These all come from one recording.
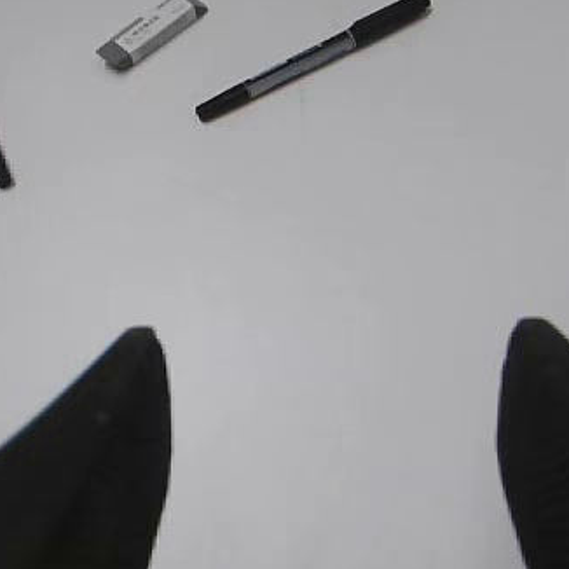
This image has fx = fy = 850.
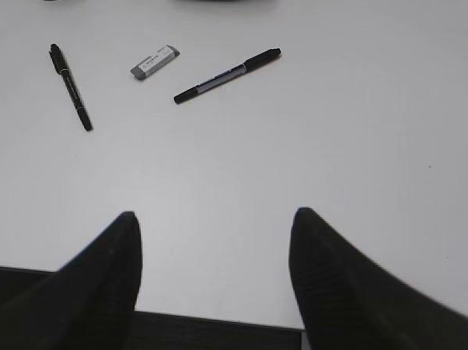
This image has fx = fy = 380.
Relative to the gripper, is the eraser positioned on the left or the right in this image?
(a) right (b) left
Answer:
(b)
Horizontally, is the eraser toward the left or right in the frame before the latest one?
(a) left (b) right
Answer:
(a)
